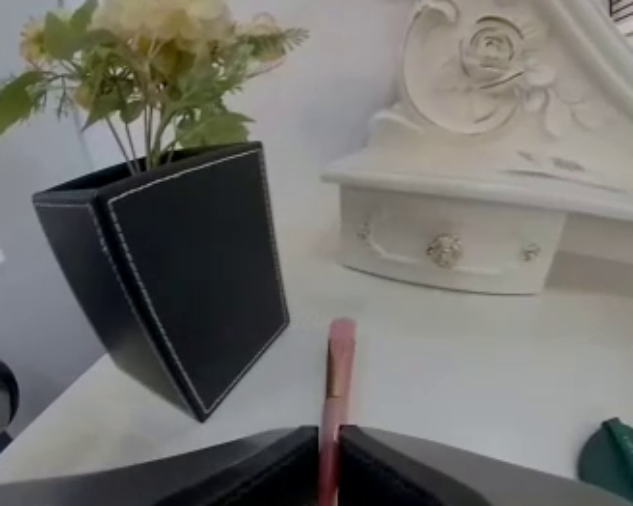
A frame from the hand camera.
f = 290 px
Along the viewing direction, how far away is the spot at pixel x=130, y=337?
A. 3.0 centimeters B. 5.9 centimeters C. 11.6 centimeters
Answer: C.
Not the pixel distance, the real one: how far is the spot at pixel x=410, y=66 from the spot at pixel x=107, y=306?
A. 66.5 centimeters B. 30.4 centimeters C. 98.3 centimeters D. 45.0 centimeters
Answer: B.
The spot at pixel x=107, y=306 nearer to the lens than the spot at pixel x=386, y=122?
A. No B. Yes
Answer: B.
